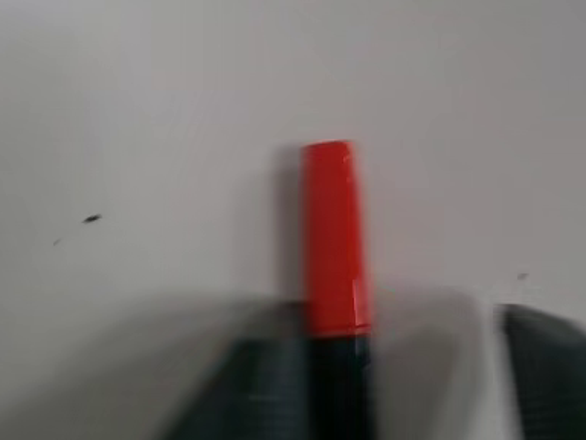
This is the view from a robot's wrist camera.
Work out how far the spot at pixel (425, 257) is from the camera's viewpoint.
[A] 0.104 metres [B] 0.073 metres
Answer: [A] 0.104 metres
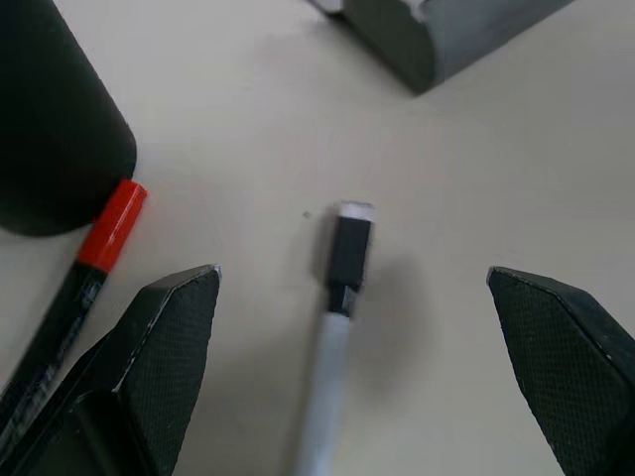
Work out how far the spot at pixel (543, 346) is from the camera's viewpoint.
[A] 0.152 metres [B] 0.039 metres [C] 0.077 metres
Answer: [C] 0.077 metres
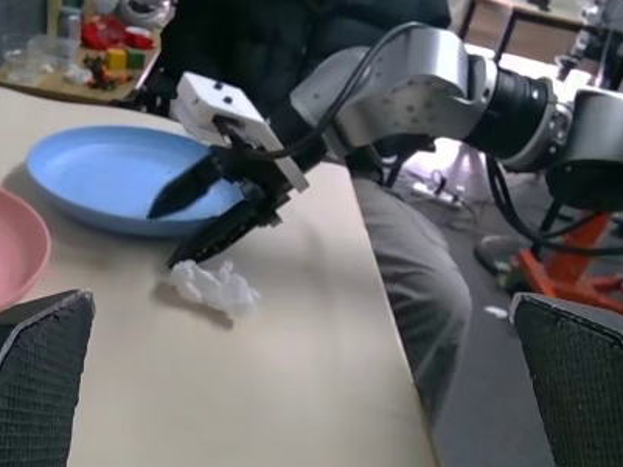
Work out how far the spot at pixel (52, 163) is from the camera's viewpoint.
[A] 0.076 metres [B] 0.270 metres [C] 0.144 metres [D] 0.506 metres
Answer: [D] 0.506 metres
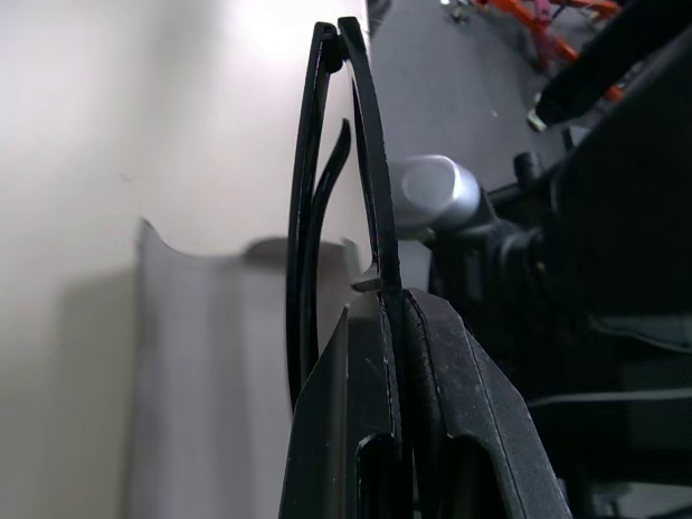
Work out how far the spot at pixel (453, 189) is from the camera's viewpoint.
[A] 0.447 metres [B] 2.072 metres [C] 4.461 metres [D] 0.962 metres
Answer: [A] 0.447 metres
